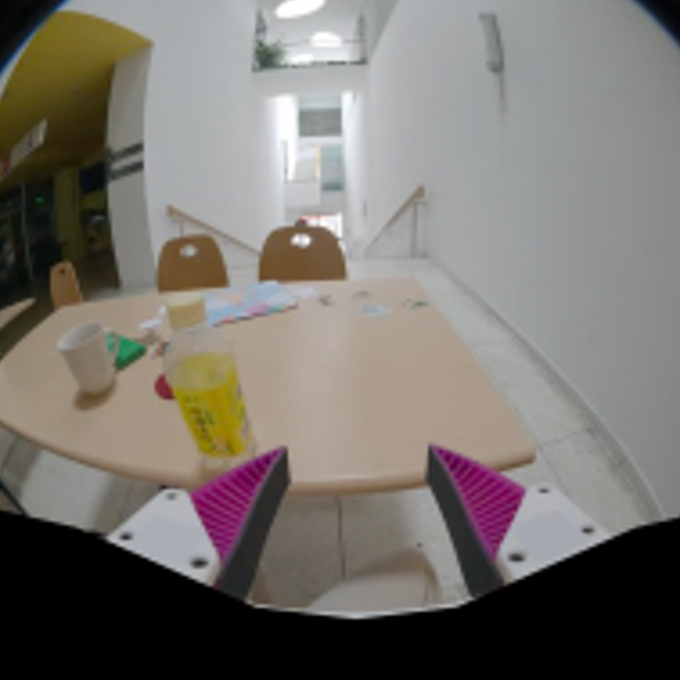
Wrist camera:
Give the depth of the point at column 505, row 332 relative to the camera. Answer: 190.7 centimeters, roughly.
Depth estimate for the light wooden table at pixel column 350, row 383, please. Don't guess: give 'unknown' if it isn't shown. Answer: About 40.5 centimeters.
